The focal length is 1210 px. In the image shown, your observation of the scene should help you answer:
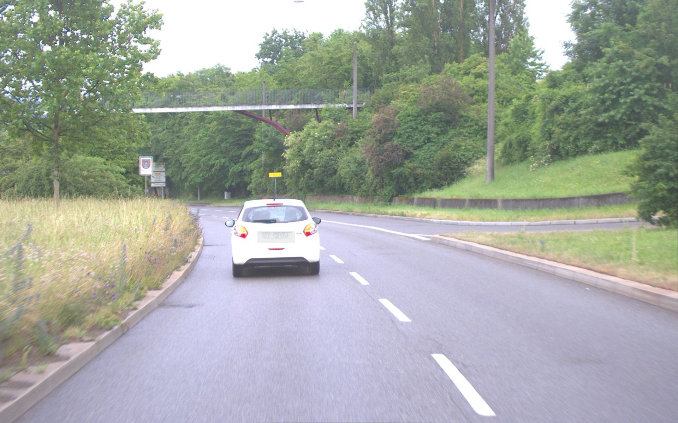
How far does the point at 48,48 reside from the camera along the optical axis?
37.1m

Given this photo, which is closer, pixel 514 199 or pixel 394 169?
pixel 514 199

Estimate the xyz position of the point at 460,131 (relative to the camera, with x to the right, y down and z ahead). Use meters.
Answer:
(6.81, -4.13, 66.47)

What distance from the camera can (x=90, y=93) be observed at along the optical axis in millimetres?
37278

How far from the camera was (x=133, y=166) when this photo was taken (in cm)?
6682

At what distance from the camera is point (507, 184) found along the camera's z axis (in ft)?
180

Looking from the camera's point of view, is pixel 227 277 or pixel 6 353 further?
pixel 227 277

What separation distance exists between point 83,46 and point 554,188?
65.1 ft

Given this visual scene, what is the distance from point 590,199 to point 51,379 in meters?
37.0

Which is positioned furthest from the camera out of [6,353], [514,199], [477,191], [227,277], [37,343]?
[477,191]

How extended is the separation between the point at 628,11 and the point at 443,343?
47167 millimetres

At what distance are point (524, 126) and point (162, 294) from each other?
45109mm

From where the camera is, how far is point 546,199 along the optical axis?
46393 millimetres

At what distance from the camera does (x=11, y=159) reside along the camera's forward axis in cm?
7496

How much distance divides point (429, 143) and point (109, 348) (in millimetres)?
56001

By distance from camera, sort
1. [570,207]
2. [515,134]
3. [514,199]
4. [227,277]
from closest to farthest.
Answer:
[227,277] < [570,207] < [514,199] < [515,134]

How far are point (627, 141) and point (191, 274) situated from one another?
1305 inches

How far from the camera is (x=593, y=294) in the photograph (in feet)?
57.1

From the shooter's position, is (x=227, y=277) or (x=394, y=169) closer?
(x=227, y=277)

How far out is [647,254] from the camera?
20188 mm

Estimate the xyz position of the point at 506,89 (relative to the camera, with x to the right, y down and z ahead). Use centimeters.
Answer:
(1016, -699, 7222)

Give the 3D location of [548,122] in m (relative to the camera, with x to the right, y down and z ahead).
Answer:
(9.75, -3.88, 55.66)

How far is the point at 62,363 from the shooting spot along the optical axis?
10.3 metres
